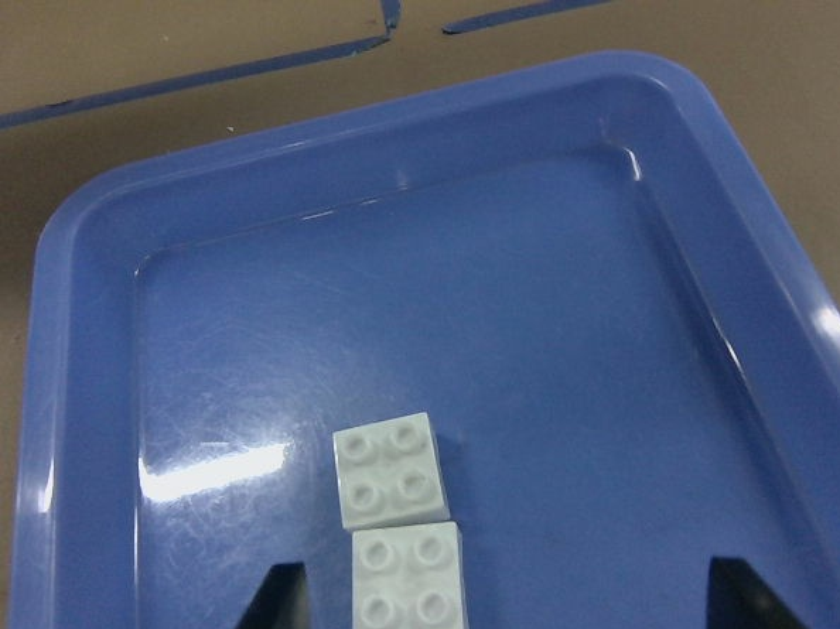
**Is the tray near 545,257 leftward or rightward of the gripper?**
Hmm, right.

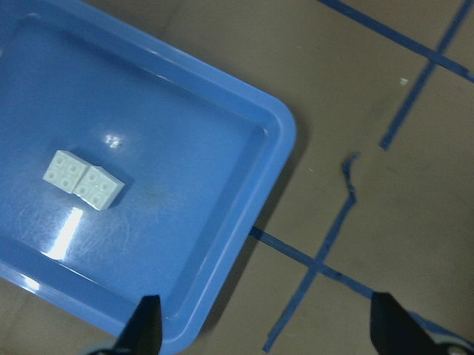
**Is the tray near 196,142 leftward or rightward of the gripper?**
Hmm, left.

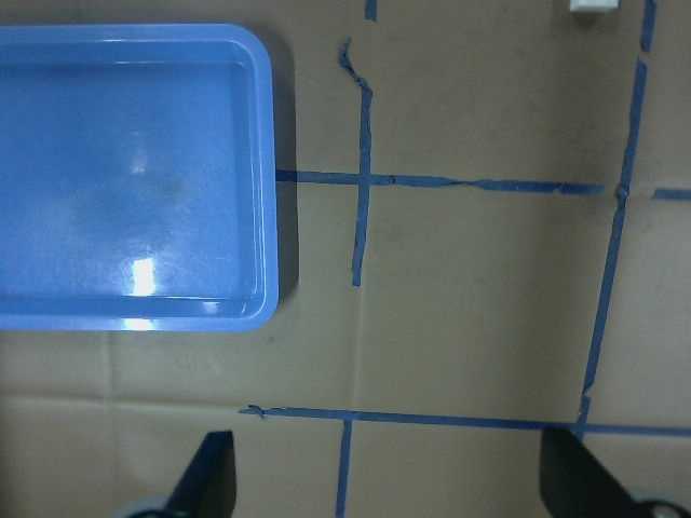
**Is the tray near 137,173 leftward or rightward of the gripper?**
Hmm, left.

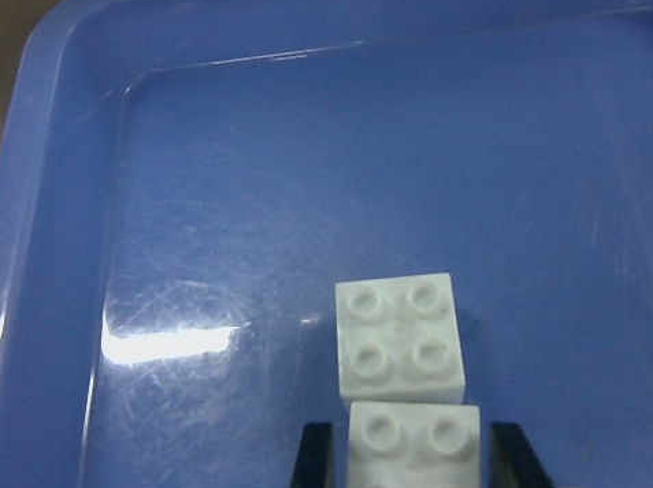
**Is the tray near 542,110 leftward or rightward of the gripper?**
Hmm, right.

